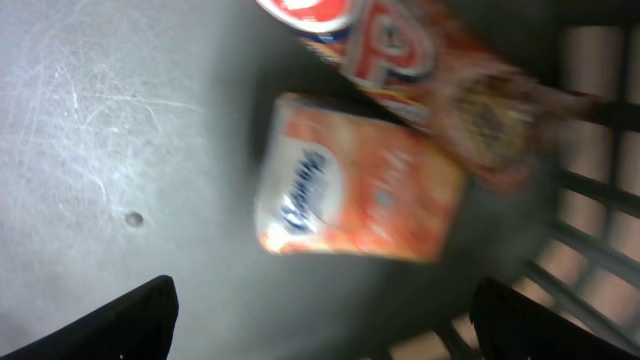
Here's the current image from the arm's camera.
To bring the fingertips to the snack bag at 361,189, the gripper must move 0.01 m right, 0.02 m up and 0.03 m forward.
